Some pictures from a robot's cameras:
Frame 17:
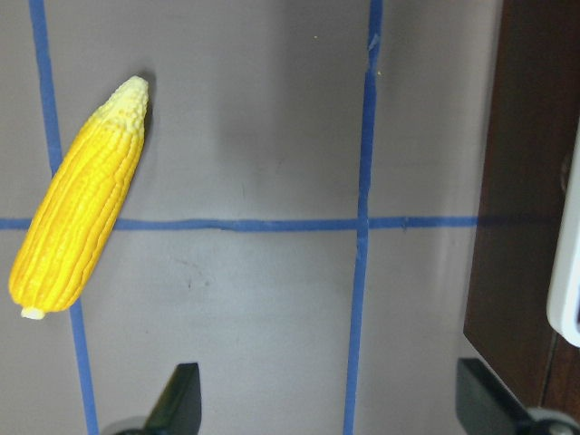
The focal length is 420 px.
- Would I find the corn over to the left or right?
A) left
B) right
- A)
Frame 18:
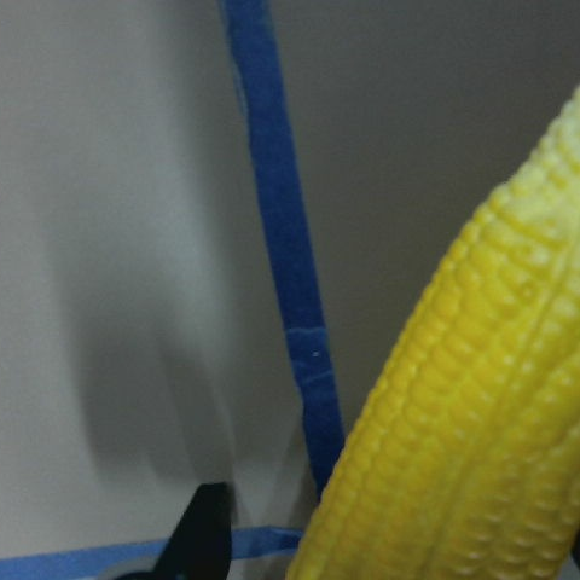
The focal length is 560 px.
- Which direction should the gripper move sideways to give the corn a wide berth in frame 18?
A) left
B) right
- A)
